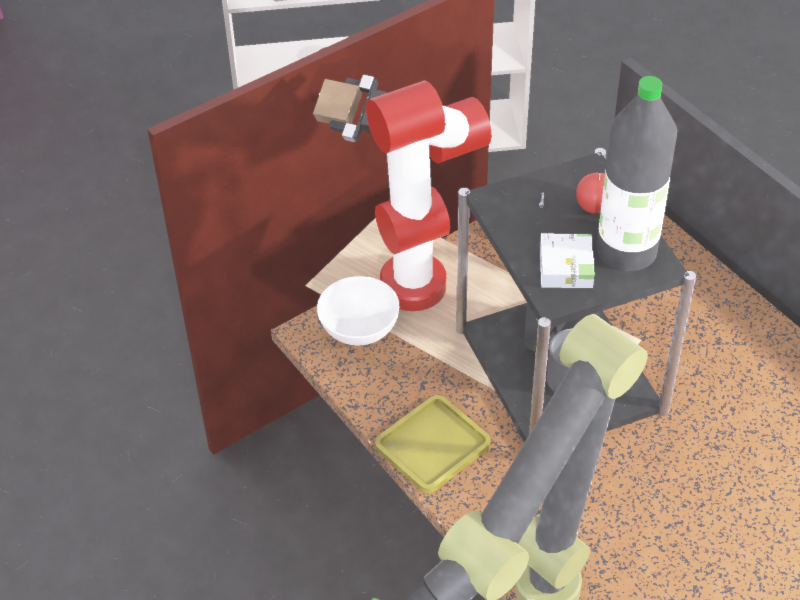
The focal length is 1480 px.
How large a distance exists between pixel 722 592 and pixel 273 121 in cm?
114.3

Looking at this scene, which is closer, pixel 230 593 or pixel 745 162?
pixel 745 162

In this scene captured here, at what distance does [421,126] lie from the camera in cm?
223.6

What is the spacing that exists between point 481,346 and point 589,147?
4.966ft

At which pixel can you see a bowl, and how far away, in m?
(358, 310), 2.496 m

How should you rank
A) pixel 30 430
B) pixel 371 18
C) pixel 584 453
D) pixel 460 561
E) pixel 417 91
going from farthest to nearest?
1. pixel 371 18
2. pixel 30 430
3. pixel 417 91
4. pixel 584 453
5. pixel 460 561

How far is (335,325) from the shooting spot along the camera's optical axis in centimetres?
247.1

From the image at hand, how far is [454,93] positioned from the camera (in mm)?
2917

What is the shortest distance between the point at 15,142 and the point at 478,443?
202.4 centimetres

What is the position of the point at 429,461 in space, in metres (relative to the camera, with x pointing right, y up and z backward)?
(0.046, -0.251, -2.291)

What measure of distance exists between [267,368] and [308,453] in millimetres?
218

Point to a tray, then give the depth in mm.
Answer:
[432,443], 2314 mm

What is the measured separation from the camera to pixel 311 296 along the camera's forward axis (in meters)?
3.050

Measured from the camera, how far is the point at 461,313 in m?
2.426

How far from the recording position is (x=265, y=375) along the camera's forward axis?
3125 millimetres

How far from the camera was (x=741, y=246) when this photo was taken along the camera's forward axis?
2.581 m

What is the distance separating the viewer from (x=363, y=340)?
2400 mm

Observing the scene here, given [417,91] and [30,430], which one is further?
[30,430]

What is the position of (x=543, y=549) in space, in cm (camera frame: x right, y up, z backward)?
(19.7, -34.3, -202.8)
